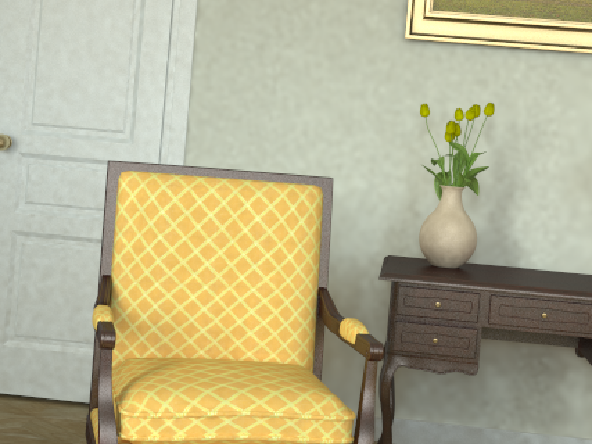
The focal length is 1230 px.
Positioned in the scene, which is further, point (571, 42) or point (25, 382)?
point (25, 382)

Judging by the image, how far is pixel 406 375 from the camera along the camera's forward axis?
497cm

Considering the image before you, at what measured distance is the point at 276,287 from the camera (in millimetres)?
3548

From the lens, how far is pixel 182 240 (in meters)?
3.49

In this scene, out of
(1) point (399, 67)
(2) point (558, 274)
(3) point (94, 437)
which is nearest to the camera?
(3) point (94, 437)

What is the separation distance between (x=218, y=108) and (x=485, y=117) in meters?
1.07

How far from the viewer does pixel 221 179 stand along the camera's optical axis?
3.55m

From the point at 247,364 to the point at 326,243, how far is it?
0.50 m

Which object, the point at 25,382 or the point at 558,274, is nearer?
the point at 558,274

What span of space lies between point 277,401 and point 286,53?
218 cm

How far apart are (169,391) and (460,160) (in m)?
1.80

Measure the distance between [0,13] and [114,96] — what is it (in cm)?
59

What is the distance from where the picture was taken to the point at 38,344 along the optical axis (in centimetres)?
513

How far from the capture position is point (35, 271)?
511 centimetres

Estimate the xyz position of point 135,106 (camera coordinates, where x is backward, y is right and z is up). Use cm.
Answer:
(-502, -66, 47)

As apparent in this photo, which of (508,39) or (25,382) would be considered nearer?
(508,39)

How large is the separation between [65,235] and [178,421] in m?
2.23

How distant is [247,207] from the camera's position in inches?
139

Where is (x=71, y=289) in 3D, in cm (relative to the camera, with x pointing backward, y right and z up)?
(-510, -93, -28)

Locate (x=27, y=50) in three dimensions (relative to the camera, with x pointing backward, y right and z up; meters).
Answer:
(-5.04, -1.11, 0.71)

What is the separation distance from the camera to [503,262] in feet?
16.1

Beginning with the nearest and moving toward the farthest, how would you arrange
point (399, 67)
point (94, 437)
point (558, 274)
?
point (94, 437)
point (558, 274)
point (399, 67)

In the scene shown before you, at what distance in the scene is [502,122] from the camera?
4865mm
